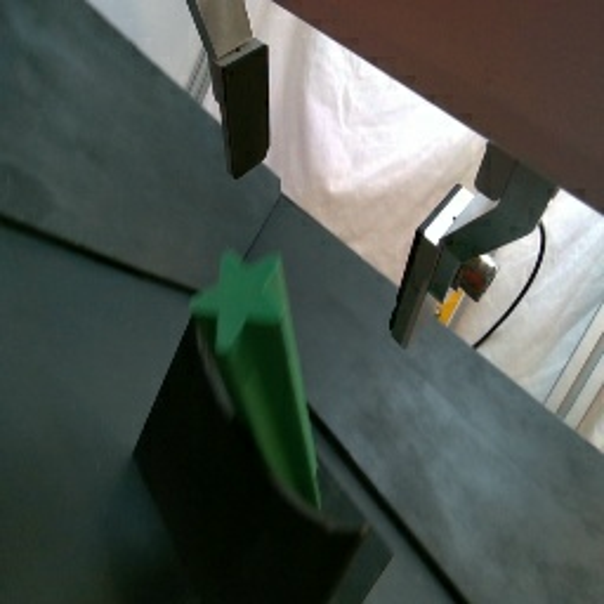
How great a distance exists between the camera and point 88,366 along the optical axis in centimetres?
24.1

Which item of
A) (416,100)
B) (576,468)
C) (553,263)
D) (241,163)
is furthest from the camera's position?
(416,100)

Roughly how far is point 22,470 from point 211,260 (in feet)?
1.142

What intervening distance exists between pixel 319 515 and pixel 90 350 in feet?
0.630

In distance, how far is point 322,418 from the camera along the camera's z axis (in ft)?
1.306

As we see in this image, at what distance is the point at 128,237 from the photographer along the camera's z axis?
0.395 meters

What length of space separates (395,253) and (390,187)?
0.286 ft

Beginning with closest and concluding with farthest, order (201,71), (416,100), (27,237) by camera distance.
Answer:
(27,237) < (416,100) < (201,71)

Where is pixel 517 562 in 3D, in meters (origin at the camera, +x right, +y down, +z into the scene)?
(0.193, 0.168, 0.317)

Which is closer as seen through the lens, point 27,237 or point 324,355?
point 27,237

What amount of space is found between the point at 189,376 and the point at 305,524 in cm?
8.4

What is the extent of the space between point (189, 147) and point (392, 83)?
15.48 inches

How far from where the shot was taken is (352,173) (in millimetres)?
675

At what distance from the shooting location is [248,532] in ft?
0.523

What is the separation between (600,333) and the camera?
45.6cm

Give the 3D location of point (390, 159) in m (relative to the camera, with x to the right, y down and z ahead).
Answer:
(0.166, -0.189, 0.640)

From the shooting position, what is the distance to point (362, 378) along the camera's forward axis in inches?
16.80

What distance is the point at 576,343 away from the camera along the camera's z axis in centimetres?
47.6

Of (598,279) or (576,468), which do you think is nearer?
(576,468)

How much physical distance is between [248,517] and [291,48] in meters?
0.841

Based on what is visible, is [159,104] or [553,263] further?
[553,263]

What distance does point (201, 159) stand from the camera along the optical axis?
0.502 metres

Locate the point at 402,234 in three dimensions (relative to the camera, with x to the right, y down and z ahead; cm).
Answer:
(17.8, -8.7, 61.4)
